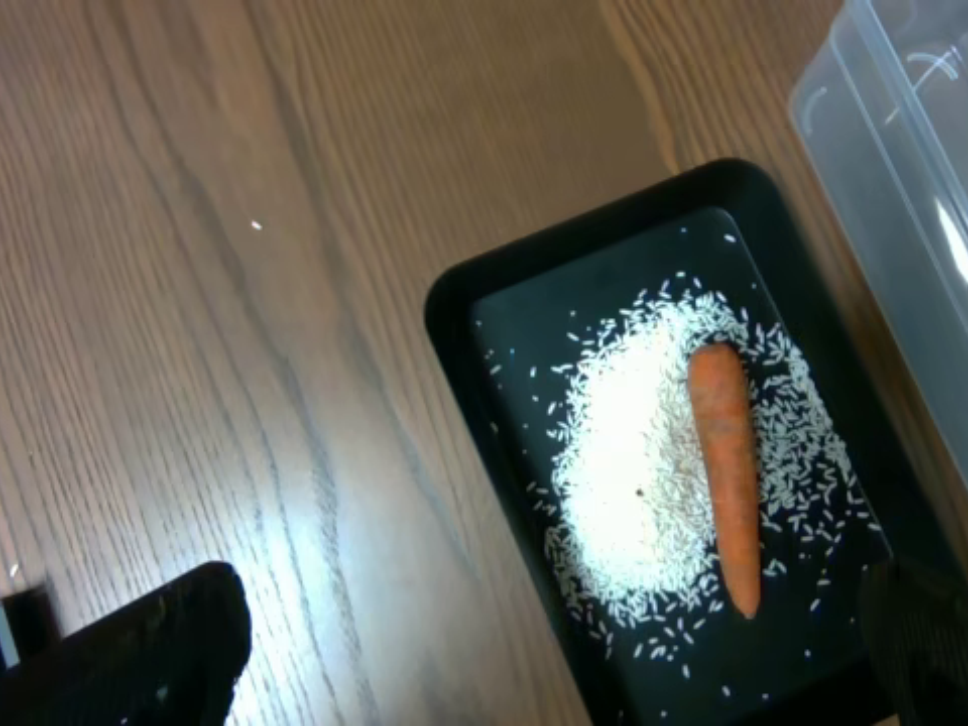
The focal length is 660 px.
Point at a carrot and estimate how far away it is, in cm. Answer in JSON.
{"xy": [718, 384], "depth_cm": 32.6}
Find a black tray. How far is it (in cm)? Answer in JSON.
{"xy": [521, 295], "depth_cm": 35.2}
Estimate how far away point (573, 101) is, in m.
0.371
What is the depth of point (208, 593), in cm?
9.1
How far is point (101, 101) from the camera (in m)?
0.360
